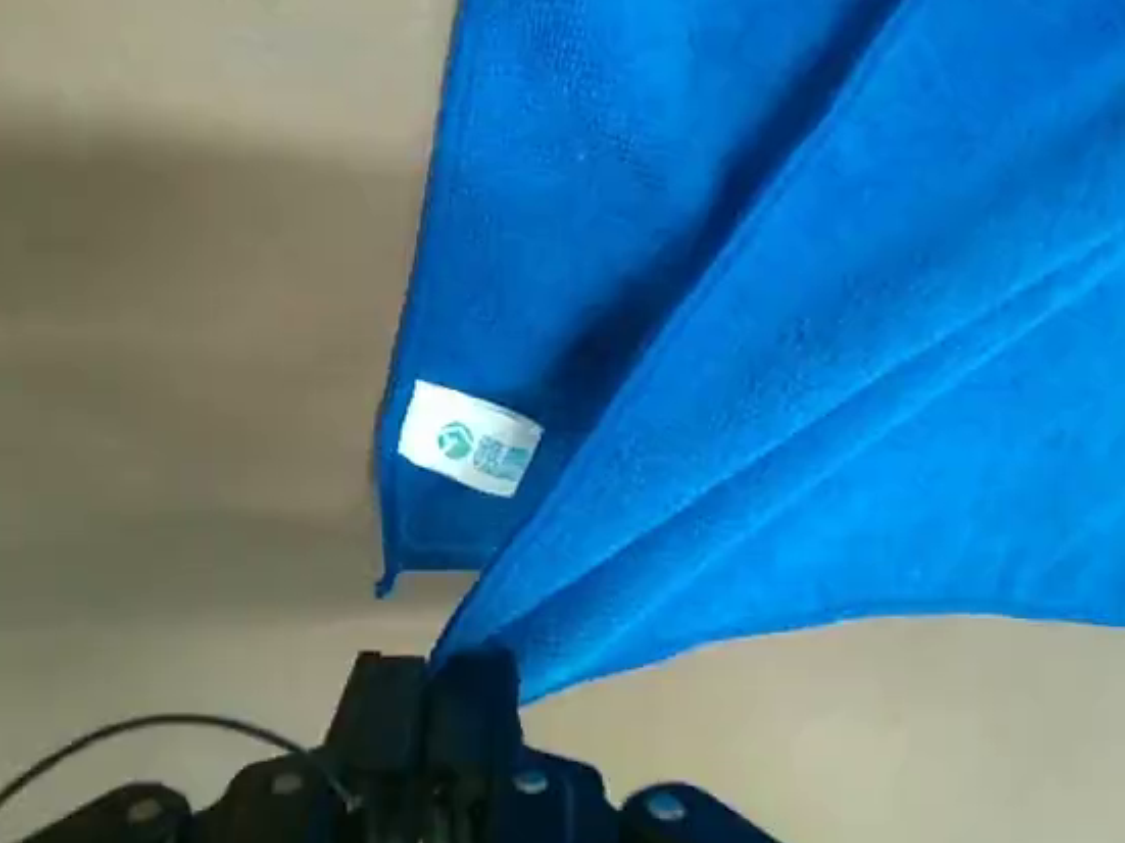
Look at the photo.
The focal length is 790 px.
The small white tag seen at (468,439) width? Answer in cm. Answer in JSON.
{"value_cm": 2.2}
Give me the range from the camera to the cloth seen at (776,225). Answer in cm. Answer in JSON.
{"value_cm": 19.4}
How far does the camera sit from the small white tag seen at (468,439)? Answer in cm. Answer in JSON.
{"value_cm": 19.8}
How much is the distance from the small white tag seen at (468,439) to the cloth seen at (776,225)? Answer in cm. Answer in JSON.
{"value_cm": 9.3}
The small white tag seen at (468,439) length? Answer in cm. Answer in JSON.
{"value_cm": 3.4}
